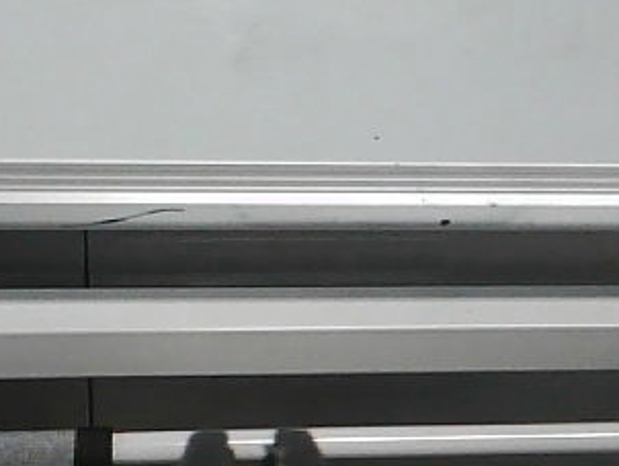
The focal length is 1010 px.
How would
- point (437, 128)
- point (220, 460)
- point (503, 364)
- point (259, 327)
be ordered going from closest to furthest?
1. point (220, 460)
2. point (437, 128)
3. point (259, 327)
4. point (503, 364)

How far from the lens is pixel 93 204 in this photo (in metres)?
0.263

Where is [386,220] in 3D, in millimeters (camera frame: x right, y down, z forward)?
(21, -3, 279)

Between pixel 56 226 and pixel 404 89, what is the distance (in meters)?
0.099

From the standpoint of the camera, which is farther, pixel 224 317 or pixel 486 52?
pixel 224 317

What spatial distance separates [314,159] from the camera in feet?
0.888

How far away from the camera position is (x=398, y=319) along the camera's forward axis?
1.003 ft

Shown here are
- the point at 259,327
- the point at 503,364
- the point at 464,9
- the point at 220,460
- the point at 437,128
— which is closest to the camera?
the point at 220,460

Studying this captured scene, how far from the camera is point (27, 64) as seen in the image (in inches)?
9.55

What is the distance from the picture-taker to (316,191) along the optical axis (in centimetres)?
27.5

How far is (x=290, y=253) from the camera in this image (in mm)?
292

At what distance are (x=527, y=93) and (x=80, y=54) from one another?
11.5cm

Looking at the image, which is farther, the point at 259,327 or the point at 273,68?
the point at 259,327

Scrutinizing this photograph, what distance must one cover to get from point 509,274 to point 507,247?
17 mm

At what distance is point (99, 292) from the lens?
29.5 cm

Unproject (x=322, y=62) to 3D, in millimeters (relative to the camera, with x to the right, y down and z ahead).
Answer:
(3, -43, 253)

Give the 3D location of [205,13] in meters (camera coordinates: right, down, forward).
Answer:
(-0.025, -0.053, 0.241)

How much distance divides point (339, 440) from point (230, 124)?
13.1 centimetres

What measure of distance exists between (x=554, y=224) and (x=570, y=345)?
0.159 ft

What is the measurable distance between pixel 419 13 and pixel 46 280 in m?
0.131

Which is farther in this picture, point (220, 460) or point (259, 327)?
point (259, 327)

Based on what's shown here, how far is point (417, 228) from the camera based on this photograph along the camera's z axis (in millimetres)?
285

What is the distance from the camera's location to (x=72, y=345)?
291 mm
